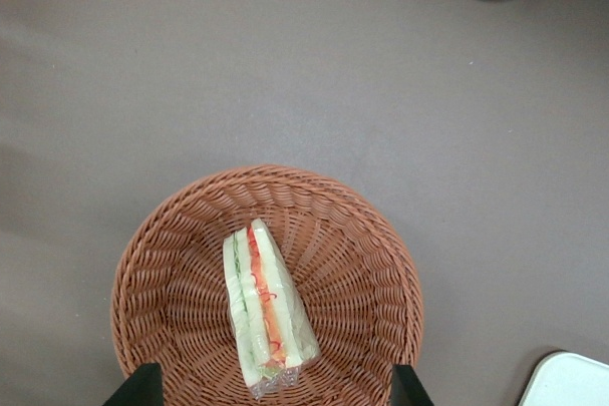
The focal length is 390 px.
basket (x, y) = 167,261
